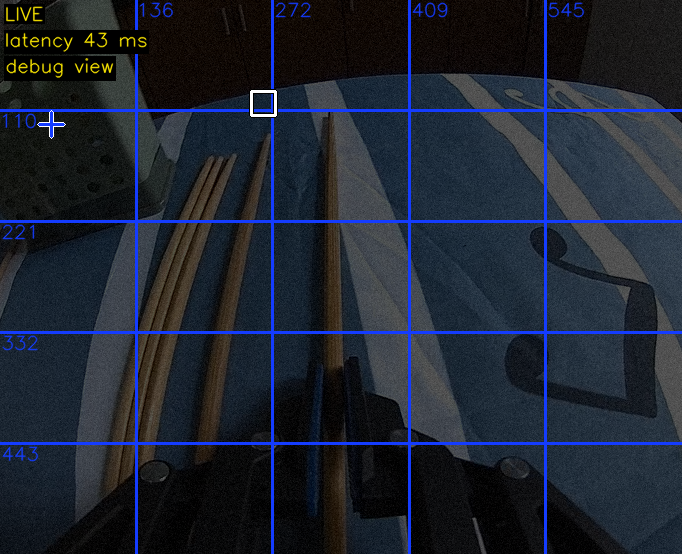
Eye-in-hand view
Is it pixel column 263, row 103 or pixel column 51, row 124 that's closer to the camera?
pixel column 51, row 124
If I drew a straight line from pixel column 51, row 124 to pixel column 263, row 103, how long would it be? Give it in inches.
6.8 inches
